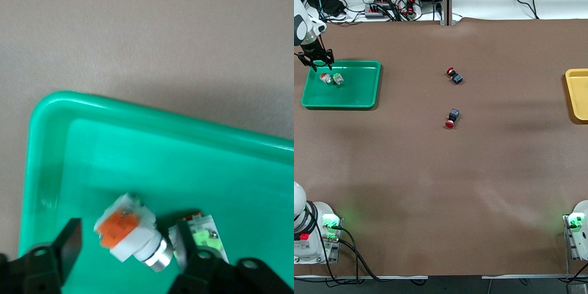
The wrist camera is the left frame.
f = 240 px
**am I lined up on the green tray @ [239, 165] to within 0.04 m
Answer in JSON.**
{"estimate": false}

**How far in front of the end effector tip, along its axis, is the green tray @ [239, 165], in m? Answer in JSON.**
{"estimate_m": 0.030}

